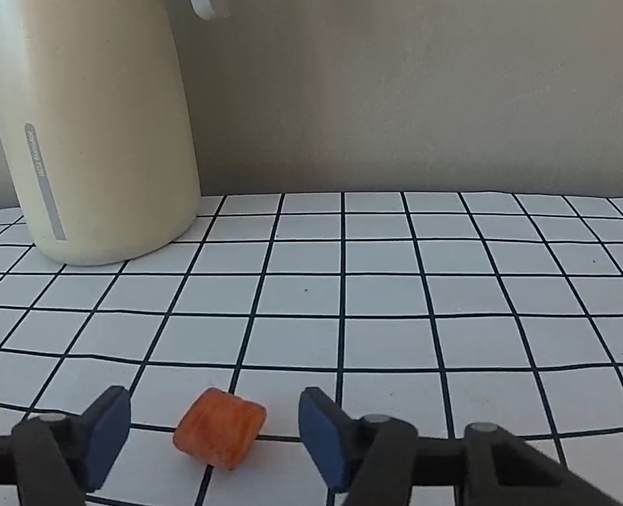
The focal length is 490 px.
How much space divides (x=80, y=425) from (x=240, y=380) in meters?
0.128

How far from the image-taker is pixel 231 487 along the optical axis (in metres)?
0.164

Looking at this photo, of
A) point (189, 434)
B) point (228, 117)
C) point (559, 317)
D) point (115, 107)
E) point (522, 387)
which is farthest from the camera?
point (228, 117)

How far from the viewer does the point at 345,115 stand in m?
0.383

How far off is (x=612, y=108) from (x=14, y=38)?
0.453 m

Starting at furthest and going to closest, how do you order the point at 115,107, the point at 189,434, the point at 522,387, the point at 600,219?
the point at 600,219
the point at 115,107
the point at 522,387
the point at 189,434

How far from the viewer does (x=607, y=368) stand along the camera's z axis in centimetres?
20.5

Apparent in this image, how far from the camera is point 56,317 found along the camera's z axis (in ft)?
0.840

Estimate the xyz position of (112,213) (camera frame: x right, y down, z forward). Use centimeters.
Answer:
(-12.2, -2.6, 28.6)

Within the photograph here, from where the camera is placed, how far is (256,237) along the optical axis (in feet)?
1.078

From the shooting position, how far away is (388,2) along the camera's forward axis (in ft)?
1.109

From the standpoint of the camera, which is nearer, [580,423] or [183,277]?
[580,423]

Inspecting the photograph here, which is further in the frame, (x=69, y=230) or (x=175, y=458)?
(x=69, y=230)

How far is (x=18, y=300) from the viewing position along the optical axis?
0.891ft

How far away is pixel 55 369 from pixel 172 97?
0.182 m

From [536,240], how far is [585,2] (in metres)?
0.207

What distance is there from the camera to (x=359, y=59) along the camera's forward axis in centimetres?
36.1

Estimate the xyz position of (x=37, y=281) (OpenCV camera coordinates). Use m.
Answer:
(-0.179, 0.018, 0.289)

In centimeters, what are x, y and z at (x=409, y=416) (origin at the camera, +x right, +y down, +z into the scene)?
(4.2, 6.6, 19.1)

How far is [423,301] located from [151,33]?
22.1 centimetres

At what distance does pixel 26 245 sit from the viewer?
0.337 metres

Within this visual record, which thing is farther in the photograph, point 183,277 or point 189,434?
point 183,277

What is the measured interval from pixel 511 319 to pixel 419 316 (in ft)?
0.166
